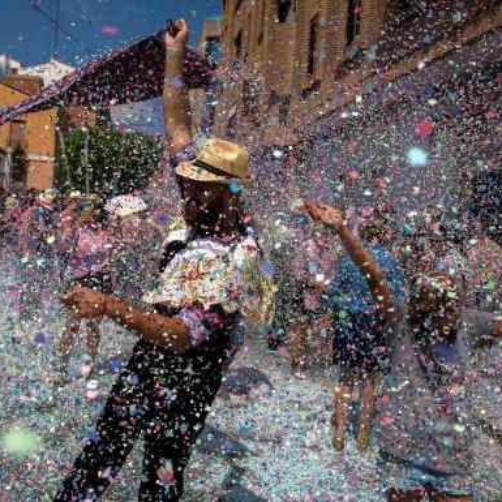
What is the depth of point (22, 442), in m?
3.631
